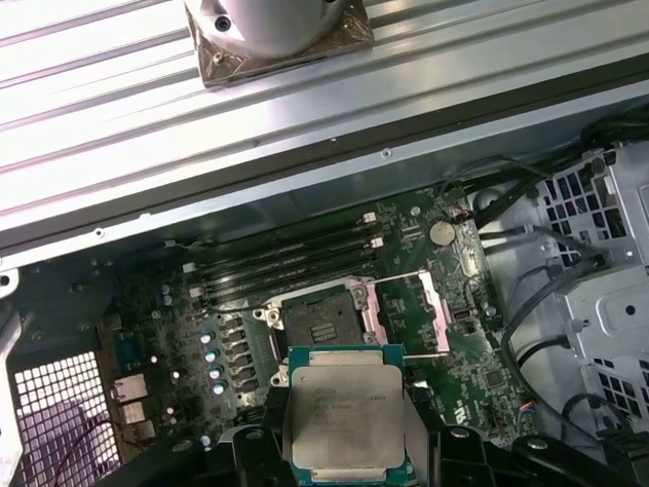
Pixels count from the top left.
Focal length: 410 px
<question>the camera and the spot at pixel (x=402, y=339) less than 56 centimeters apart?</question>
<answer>yes</answer>
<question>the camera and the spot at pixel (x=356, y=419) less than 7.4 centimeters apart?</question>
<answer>no</answer>
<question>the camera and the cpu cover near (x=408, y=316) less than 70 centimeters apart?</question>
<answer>yes</answer>
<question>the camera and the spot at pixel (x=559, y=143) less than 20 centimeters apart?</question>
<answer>no</answer>
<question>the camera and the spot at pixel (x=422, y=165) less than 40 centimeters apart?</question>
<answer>yes</answer>
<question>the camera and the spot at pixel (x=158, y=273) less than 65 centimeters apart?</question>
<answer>yes</answer>
